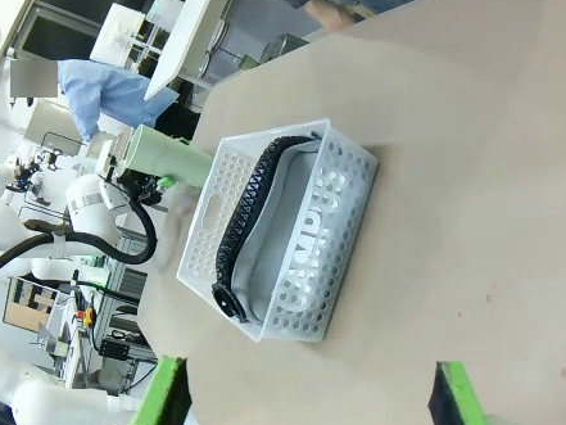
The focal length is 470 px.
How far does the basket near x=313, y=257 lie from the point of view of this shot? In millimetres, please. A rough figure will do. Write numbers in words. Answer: four hundred seventeen millimetres
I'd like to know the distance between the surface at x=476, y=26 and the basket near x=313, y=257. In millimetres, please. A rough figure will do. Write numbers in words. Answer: two hundred sixty-one millimetres
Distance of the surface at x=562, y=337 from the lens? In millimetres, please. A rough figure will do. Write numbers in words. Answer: two hundred forty millimetres
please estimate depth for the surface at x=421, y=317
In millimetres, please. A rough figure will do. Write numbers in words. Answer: three hundred sixty-five millimetres
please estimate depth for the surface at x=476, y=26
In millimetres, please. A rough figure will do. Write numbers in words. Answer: three hundred eighty-one millimetres
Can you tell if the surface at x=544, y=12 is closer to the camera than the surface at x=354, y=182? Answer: yes
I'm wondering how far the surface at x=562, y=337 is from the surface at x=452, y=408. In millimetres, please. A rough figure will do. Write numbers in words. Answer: one hundred seventy millimetres
